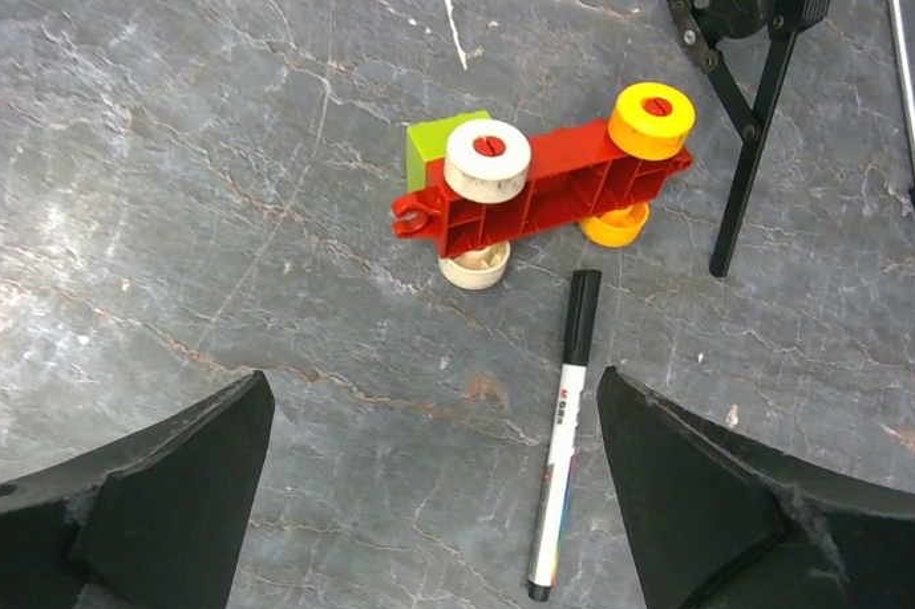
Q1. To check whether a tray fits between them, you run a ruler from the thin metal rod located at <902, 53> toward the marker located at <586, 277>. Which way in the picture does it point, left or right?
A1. left

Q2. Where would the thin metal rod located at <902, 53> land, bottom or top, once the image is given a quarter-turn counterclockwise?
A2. top

